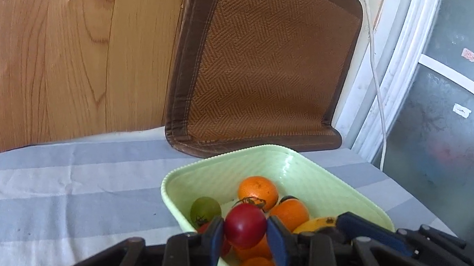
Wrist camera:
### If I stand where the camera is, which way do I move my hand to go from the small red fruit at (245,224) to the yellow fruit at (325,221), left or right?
right

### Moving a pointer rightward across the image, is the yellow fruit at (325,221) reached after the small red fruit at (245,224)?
yes

